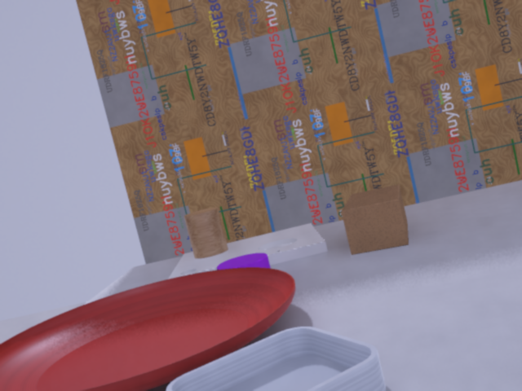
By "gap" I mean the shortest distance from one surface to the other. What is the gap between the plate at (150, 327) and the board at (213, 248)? 0.075 m.
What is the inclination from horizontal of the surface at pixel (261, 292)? 24 degrees.
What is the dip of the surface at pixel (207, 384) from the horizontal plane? 90 degrees.
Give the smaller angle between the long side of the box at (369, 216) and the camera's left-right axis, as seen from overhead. 76 degrees.
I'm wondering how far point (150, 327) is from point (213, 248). 0.236 m.
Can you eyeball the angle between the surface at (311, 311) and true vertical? 90 degrees.
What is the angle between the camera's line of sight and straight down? 85 degrees.
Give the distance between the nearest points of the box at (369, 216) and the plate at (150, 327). 0.123 m.
